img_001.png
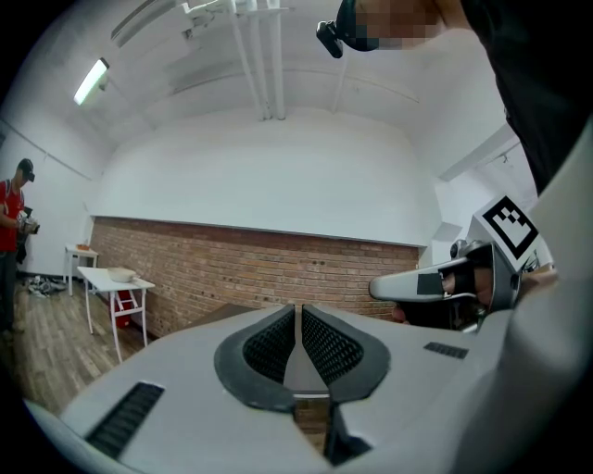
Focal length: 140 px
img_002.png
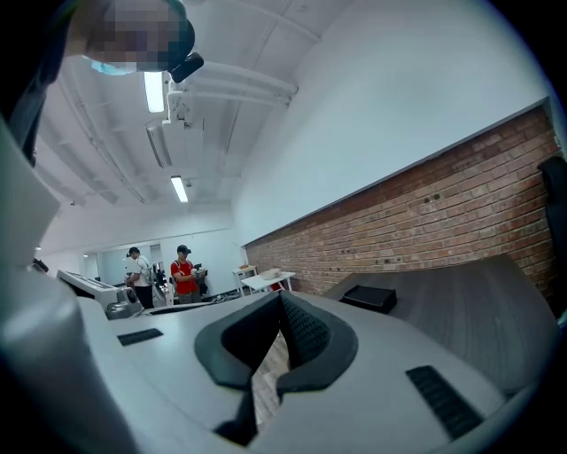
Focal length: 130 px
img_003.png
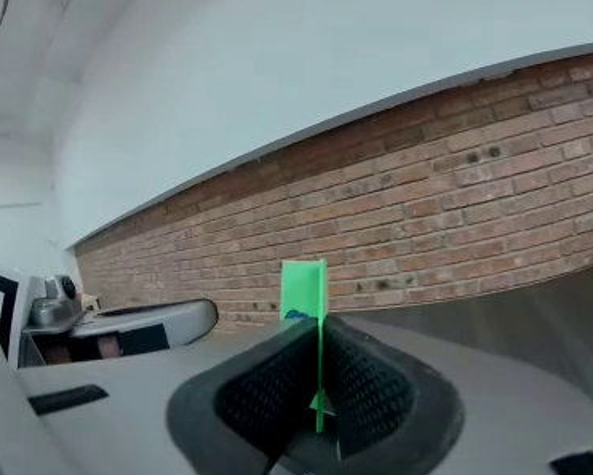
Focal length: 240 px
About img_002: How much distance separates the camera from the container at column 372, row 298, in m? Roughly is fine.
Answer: 0.5 meters
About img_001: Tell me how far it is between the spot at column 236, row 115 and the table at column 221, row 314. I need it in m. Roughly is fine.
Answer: 2.3 meters
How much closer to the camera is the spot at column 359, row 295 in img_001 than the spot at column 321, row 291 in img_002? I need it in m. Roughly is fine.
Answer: 0.4 meters
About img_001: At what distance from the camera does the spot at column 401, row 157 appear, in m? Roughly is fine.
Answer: 1.3 meters
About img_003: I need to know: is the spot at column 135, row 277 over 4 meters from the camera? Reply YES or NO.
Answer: NO
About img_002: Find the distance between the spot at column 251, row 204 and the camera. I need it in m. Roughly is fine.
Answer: 2.8 meters
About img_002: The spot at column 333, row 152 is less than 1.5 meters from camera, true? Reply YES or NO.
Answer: YES
